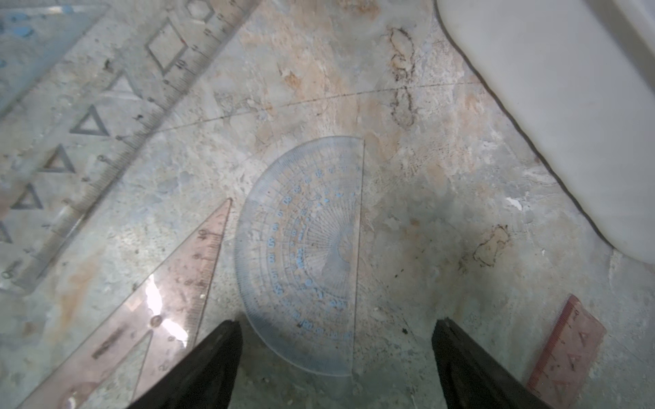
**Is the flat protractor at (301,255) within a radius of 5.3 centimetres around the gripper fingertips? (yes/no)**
Yes

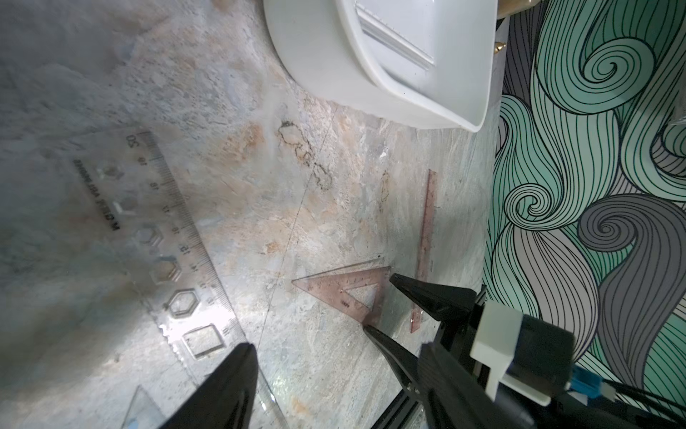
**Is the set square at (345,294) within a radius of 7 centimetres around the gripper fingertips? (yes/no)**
No

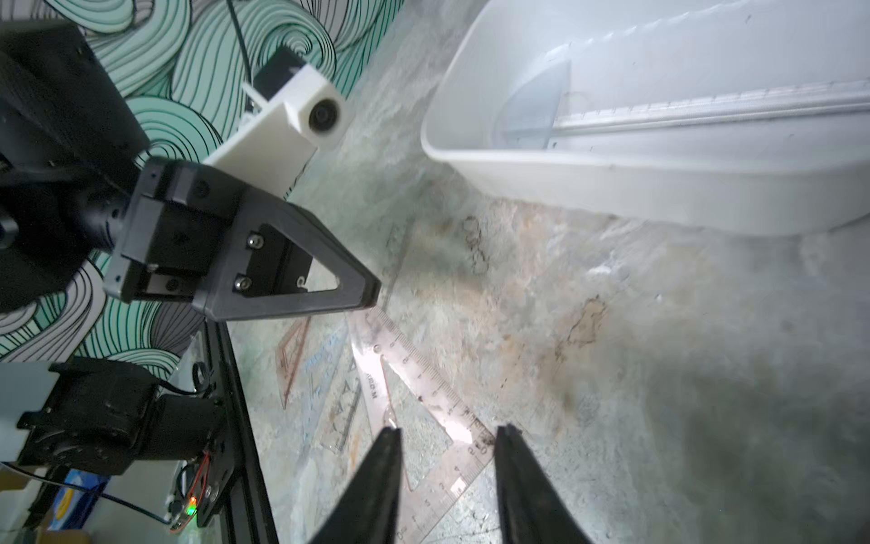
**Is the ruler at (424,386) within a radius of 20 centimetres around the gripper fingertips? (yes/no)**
Yes

